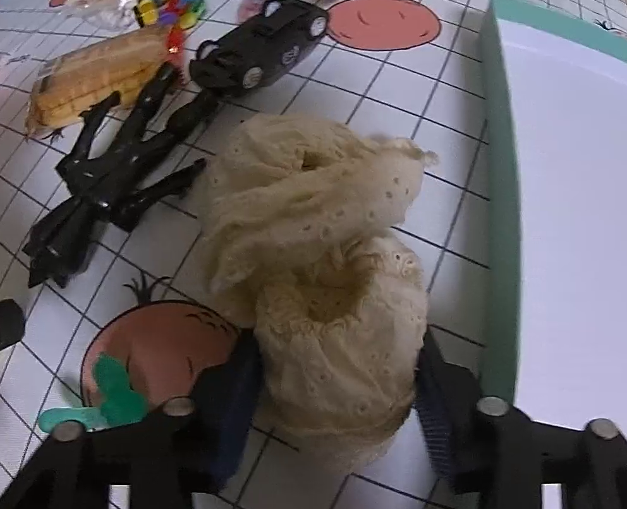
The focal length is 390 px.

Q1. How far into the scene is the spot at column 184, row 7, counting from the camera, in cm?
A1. 18.1 centimeters.

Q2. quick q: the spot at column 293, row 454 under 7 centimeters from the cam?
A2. No

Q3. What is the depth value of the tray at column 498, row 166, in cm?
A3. 13.8 centimeters.

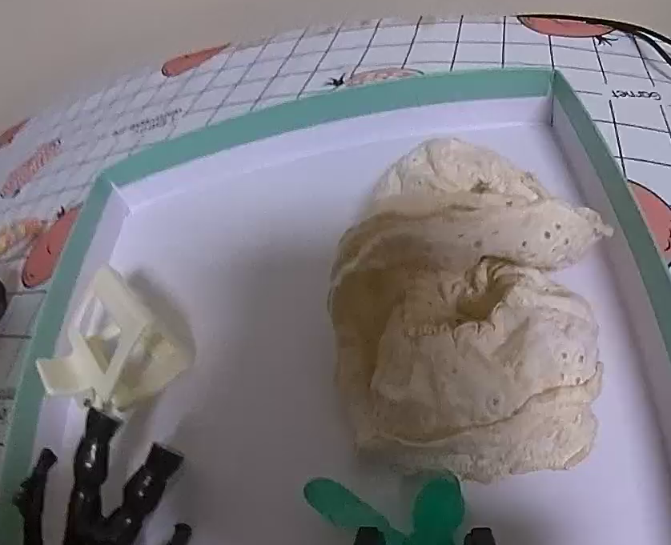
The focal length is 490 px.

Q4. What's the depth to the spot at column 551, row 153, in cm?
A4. Roughly 20.3 centimeters from the viewpoint.

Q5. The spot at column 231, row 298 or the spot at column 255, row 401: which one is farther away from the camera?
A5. The spot at column 231, row 298 is the farther one.

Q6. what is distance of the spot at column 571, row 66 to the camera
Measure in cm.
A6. 25.4 centimeters.

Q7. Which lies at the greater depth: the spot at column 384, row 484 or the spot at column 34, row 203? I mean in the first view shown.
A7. I think the spot at column 34, row 203.

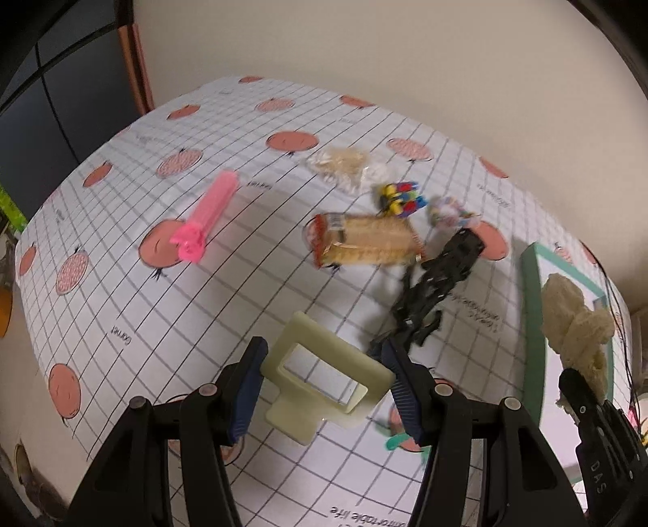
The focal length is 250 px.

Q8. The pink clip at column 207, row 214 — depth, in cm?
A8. 21.2 centimeters from the camera.

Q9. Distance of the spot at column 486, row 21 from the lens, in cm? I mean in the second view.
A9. It's roughly 31.0 centimeters from the lens.

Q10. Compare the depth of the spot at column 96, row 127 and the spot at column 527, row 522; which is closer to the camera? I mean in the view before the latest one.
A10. The closer one is the spot at column 527, row 522.

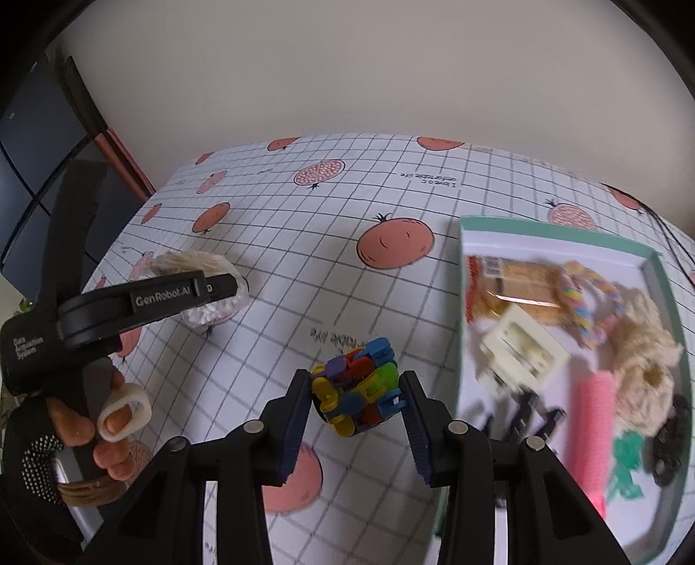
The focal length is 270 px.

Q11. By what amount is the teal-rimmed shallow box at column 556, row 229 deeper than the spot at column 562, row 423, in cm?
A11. The gap is 4.7 centimeters.

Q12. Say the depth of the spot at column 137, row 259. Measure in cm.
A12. The camera is 37.5 centimeters from the spot at column 137, row 259.

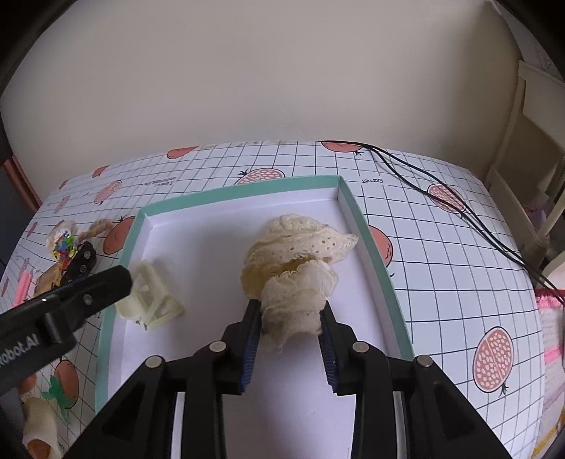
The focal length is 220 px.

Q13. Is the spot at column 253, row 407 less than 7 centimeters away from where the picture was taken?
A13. No

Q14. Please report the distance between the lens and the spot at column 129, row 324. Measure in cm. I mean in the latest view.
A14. About 15.6 centimeters from the camera.

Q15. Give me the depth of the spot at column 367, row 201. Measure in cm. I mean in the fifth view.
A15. It's roughly 23.5 centimeters from the lens.

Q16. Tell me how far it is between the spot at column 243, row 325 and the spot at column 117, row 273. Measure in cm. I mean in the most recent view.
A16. It's about 8.1 centimeters.

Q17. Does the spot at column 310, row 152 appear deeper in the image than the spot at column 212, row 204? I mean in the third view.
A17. Yes

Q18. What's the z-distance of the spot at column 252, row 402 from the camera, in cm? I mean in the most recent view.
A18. 12.2 centimeters, roughly.

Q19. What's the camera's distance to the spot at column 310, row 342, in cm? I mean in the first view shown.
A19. Around 9.5 centimeters.

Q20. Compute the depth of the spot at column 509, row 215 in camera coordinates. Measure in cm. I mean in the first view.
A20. The camera is 12.0 centimeters from the spot at column 509, row 215.

